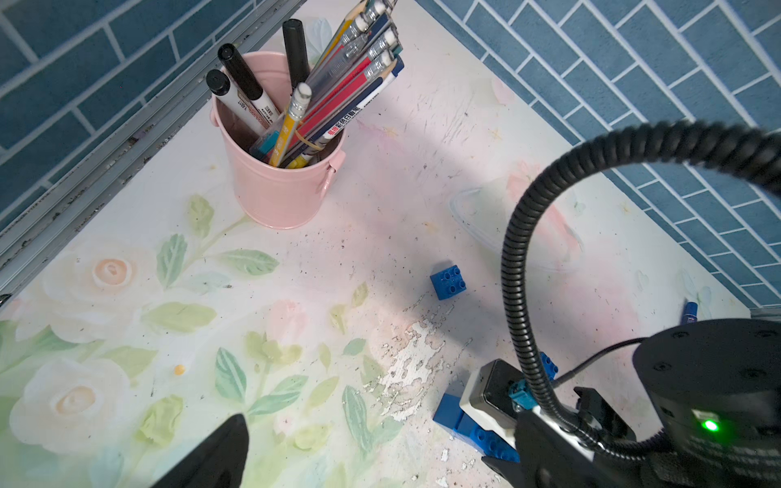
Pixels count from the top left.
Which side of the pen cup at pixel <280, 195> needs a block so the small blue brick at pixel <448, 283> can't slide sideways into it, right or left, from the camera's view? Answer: right
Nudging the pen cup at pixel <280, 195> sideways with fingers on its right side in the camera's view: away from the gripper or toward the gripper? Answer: away from the gripper
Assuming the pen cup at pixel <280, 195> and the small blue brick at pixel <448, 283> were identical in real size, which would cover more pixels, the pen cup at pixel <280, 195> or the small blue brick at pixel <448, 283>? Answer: the pen cup
